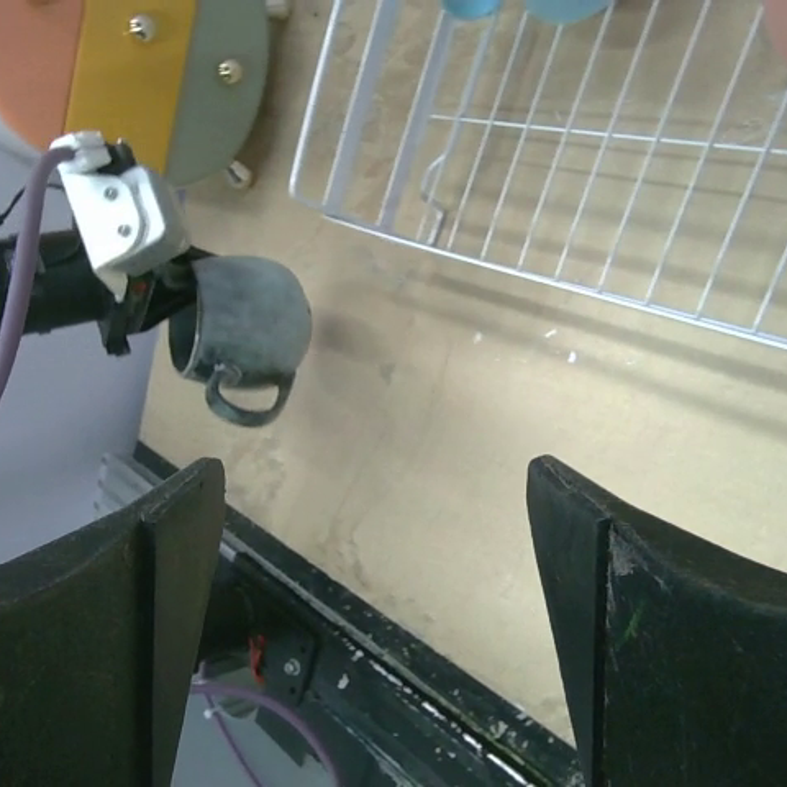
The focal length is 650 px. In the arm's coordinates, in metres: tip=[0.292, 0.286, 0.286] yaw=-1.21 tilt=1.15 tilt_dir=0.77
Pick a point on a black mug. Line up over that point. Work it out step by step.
Black mug: pixel (243, 336)
Going straight down, the gripper lands at: (707, 464)
Offset right in the image ~ -0.244 m
Offset up in the image ~ 0.085 m
Image right, in the arm's axes = (cos(yaw), sin(yaw)) = (cos(-1.21), sin(-1.21)) = (0.353, -0.936)
Image up, in the arm's axes = (-sin(yaw), cos(yaw)) = (0.936, 0.353)
Move = offset right * image right + offset up * image up = -0.244 * (0.353, -0.936) + 0.085 * (0.936, 0.353) = (-0.007, 0.258) m
New position = tip + move = (0.292, 0.286) + (-0.007, 0.258) = (0.285, 0.544) m
Distance to move = sqrt((-0.007)**2 + 0.258**2) = 0.258 m
Already lined up (within 0.02 m)? 0.258 >= 0.02, so no
